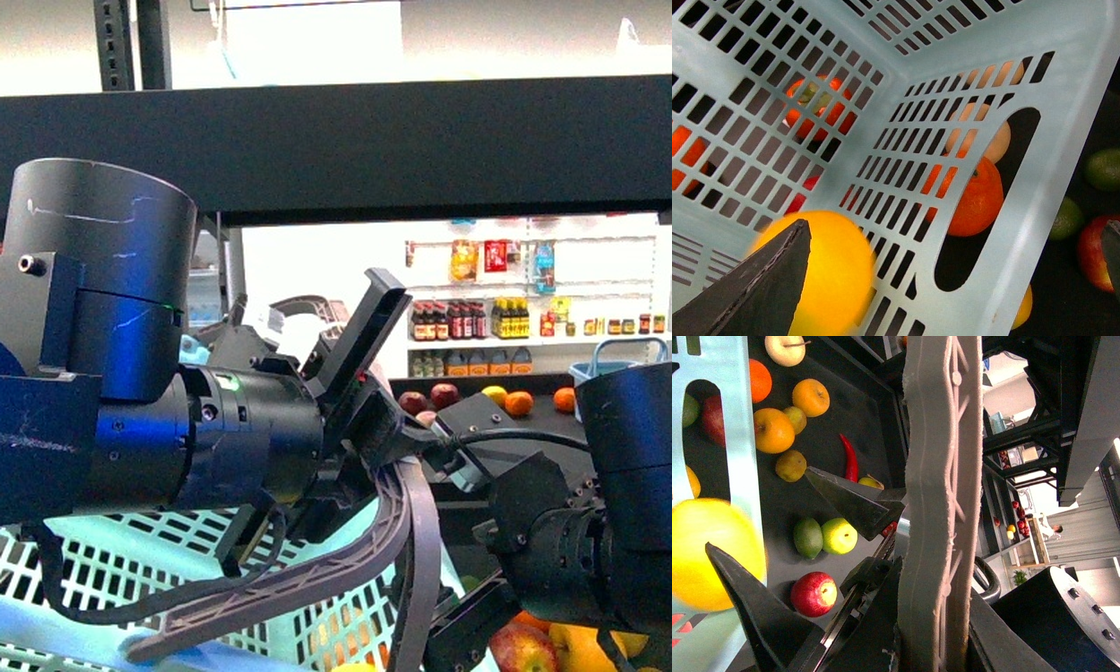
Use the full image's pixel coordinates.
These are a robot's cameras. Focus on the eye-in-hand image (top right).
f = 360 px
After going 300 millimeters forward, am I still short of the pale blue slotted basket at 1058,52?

nope

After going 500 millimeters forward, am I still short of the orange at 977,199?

nope

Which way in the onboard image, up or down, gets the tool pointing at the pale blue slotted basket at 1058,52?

up

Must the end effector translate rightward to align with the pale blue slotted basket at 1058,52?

yep

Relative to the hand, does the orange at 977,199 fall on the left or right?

right

